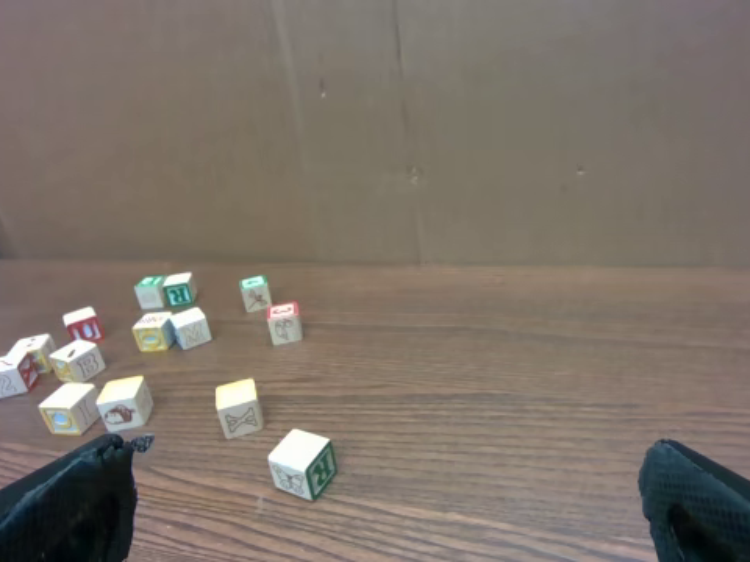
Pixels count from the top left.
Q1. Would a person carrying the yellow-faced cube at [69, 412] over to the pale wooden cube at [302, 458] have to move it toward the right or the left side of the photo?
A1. right

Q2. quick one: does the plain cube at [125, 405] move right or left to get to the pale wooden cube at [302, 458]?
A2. right

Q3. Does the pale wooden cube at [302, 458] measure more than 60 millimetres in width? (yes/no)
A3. no

